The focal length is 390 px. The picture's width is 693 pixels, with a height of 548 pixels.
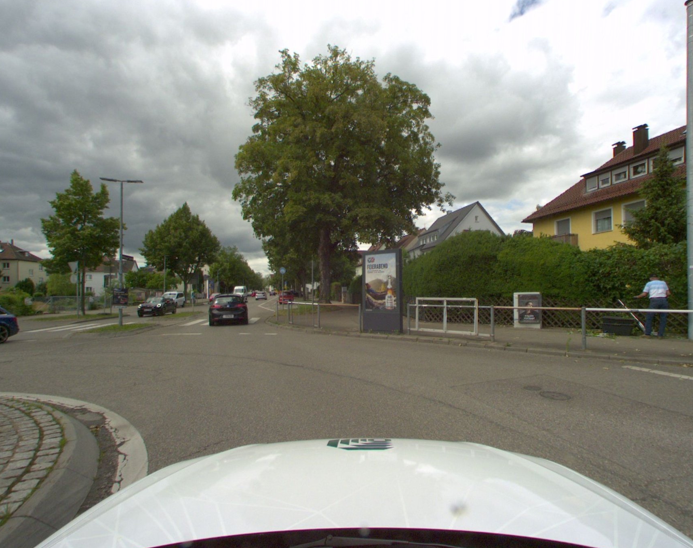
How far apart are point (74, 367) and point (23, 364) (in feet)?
5.63

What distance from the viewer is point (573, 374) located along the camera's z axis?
21.0 ft

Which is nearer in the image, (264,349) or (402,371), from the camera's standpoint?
(402,371)

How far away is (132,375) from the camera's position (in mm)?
7552

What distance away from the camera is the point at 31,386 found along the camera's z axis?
6975mm

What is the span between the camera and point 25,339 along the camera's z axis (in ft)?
47.5

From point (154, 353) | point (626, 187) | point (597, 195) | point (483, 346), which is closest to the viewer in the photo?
point (483, 346)

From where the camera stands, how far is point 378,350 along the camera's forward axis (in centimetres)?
937

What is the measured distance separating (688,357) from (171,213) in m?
52.5

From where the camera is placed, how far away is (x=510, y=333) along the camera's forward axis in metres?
11.0

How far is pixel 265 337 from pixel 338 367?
554cm

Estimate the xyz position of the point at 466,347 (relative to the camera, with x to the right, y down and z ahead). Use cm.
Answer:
(289, 175, 927)

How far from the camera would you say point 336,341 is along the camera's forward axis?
437 inches

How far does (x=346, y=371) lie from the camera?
726cm

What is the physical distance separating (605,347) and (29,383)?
11.6 meters

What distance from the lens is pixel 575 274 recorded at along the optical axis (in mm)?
11636

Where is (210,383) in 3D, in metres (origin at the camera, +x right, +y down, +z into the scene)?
(-2.34, 1.87, 6.74)

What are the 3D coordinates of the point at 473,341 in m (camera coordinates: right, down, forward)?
(3.22, 1.70, 9.79)

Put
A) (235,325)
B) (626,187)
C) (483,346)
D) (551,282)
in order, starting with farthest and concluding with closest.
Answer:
(626,187), (235,325), (551,282), (483,346)

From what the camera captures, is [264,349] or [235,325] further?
[235,325]

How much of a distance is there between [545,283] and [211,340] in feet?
34.8

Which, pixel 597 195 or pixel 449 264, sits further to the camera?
pixel 597 195

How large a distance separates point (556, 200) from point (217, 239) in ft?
132
